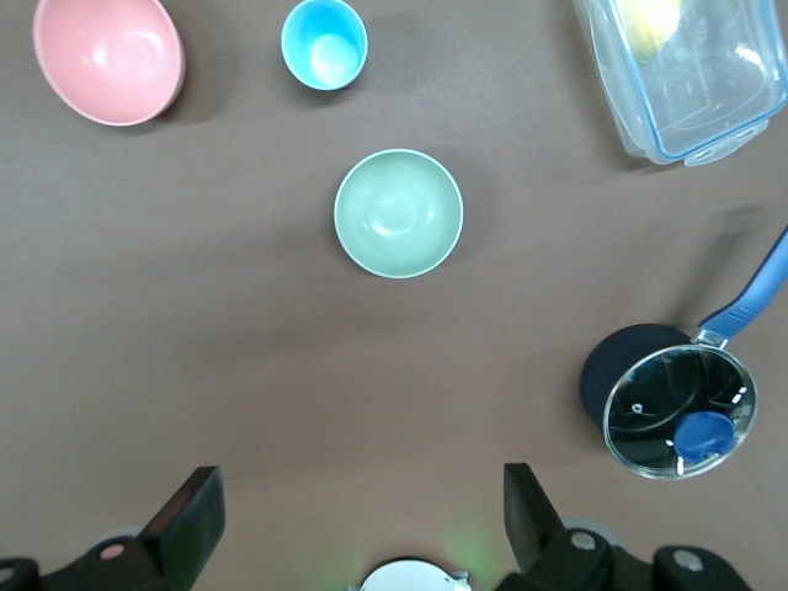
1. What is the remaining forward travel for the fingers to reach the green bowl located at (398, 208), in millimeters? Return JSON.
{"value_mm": 399}
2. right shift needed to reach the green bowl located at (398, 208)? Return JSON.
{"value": true}
